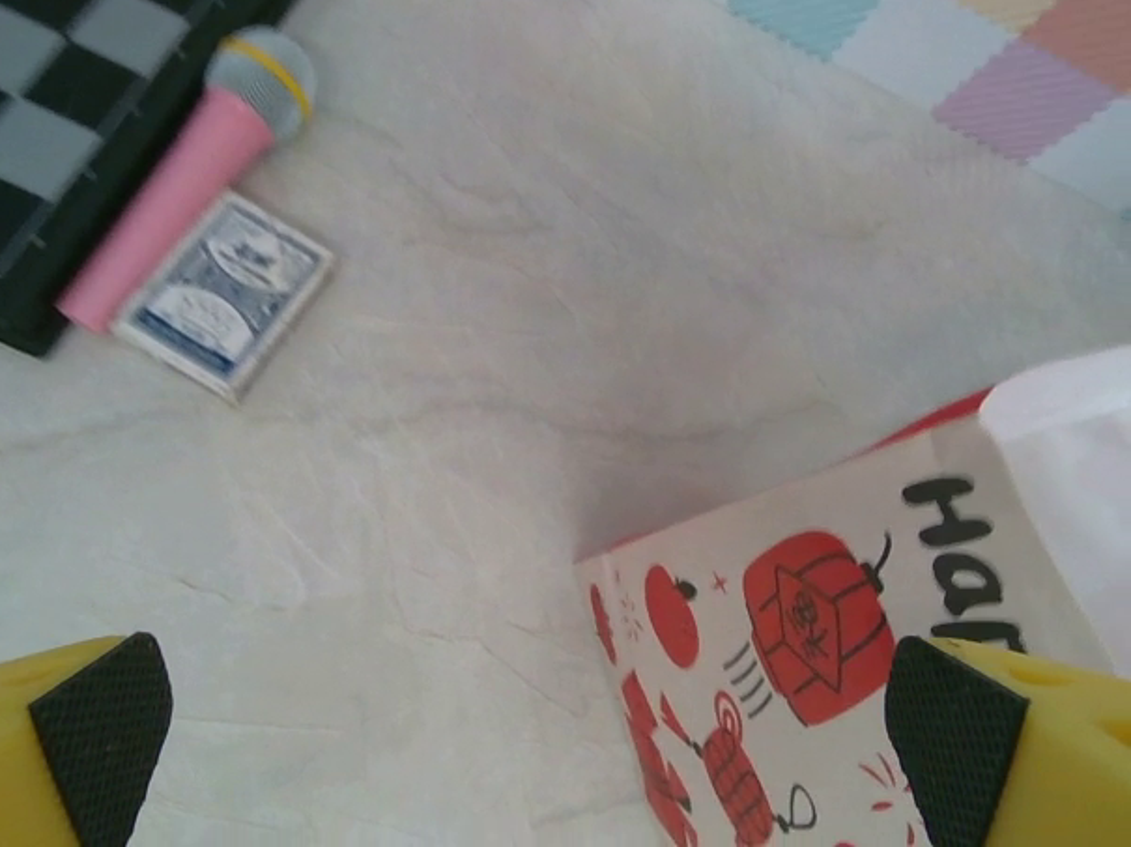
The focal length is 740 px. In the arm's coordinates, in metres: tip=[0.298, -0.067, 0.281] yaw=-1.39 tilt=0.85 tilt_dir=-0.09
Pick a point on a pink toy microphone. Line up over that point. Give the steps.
Pink toy microphone: pixel (260, 79)
Going straight down, the gripper lands at: (352, 671)
Offset right in the picture ≈ -0.069 m
Offset up in the picture ≈ 0.273 m
Picture right, in the arm's axes = (cos(yaw), sin(yaw)) = (cos(-1.39), sin(-1.39)) = (0.180, -0.984)
Picture up, in the arm's axes = (-sin(yaw), cos(yaw)) = (0.984, 0.180)
Move = offset right × picture right + offset up × picture up = -0.069 × (0.180, -0.984) + 0.273 × (0.984, 0.180) = (0.256, 0.117) m
Goal = tip + move = (0.298, -0.067) + (0.256, 0.117) = (0.554, 0.050) m
Length of the move = √(0.256² + 0.117²) = 0.281 m
Lined up already (within 0.02 m)? 0.281 ≥ 0.02, so no
